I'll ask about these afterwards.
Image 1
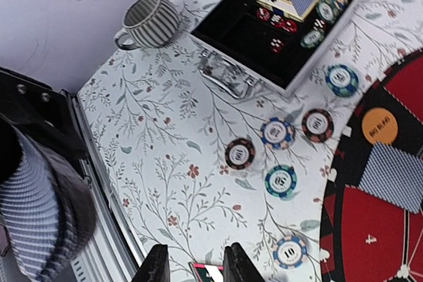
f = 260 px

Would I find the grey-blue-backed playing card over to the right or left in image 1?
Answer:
Right
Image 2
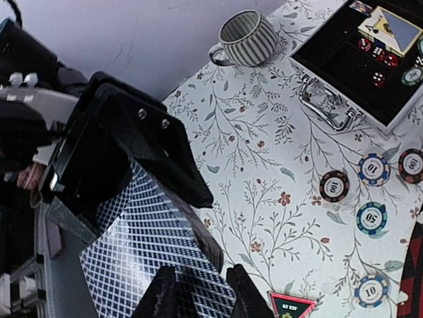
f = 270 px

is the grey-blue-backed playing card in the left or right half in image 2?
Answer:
Left
